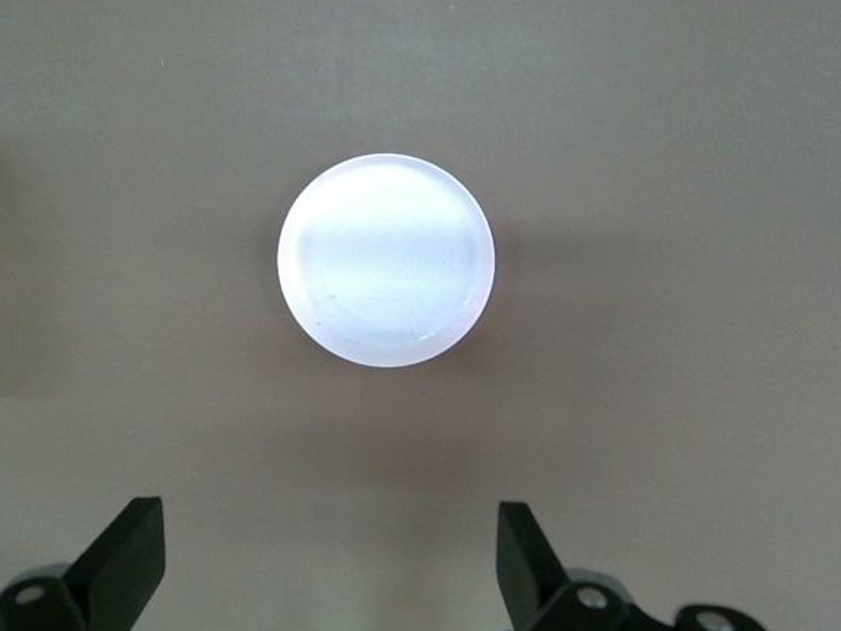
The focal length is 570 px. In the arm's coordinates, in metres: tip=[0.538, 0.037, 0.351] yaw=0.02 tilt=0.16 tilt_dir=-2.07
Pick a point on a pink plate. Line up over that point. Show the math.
Pink plate: pixel (386, 261)
Spot straight below the gripper: (389, 275)
Error right in the image ≈ -0.002 m
Error up in the image ≈ 0.012 m
Image right, in the arm's axes = (cos(yaw), sin(yaw)) = (cos(0.02), sin(0.02)) = (1.000, 0.020)
Image up, in the arm's axes = (-sin(yaw), cos(yaw)) = (-0.020, 1.000)
Move = error right * image right + error up * image up = -0.002 * (1.000, 0.020) + 0.012 * (-0.020, 1.000) = (-0.002, 0.012) m
New position = tip + move = (0.538, 0.037) + (-0.002, 0.012) = (0.536, 0.049) m
Distance to move = sqrt((-0.002)^2 + 0.012^2) = 0.012 m
Lined up before the move (within 0.02 m)? 0.012 < 0.02, so yes
